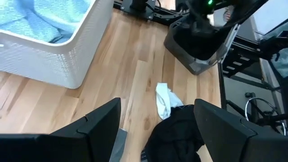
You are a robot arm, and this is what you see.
<question>fingertips to the grey-blue cloth located at column 118, row 145, forward component along the tool axis only? Round it.</question>
<answer>7 inches.</answer>
<question>how far is the grey-blue cloth located at column 118, row 145 off the gripper centerline, left or right? Round it.</question>
<answer>Left by 3 inches.</answer>
<question>How much up or down, in end-effector terms, separates the jaws' aim from the grey-blue cloth located at column 118, row 145? Round it.</question>
<answer>Down by 8 inches.</answer>
